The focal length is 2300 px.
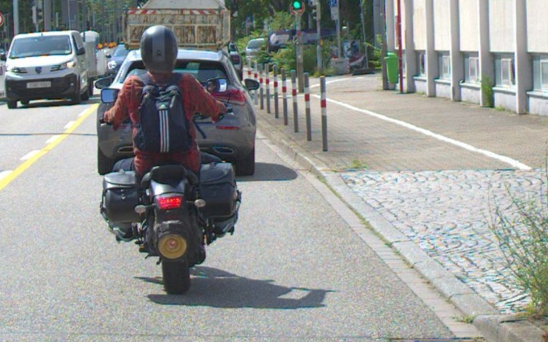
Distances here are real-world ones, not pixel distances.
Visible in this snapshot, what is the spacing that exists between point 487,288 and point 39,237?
4.56 meters

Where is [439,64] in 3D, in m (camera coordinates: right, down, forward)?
(3.95, -2.53, 55.02)

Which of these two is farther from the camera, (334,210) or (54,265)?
(334,210)

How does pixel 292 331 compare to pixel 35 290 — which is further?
pixel 35 290

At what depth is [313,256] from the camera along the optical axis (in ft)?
55.0

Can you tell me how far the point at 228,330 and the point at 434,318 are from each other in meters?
1.35

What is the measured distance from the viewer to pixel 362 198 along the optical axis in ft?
73.7

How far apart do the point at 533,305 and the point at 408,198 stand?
858cm

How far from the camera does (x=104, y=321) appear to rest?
12951mm

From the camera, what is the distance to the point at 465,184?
2325 centimetres

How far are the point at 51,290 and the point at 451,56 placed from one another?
37054 mm

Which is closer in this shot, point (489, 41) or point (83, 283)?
point (83, 283)

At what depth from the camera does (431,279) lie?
15.4 meters

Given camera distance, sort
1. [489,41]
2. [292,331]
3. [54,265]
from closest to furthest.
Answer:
1. [292,331]
2. [54,265]
3. [489,41]

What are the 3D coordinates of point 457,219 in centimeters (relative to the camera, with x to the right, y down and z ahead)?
(153, 40, 1924)

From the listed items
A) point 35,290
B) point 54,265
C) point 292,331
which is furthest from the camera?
point 54,265

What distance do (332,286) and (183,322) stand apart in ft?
6.75

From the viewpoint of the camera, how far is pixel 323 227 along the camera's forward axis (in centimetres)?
1919

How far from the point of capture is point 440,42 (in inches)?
2111

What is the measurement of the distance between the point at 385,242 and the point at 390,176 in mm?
6551

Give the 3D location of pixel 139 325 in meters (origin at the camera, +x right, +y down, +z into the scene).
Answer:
(-0.74, 0.85, 12.68)

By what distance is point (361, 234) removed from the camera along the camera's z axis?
1872 centimetres

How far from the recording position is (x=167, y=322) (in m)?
13.0
